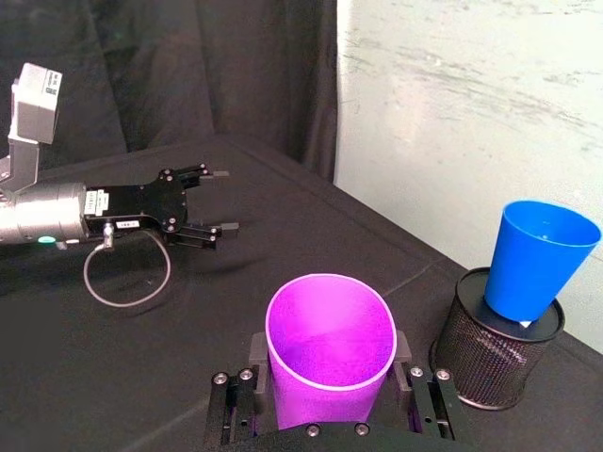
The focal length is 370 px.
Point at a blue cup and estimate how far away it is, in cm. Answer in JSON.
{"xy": [541, 239], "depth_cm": 24.6}
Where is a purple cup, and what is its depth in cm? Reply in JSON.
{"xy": [330, 324], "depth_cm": 17.3}
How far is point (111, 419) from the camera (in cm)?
31.6
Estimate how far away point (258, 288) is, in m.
0.453
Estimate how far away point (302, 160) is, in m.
1.025
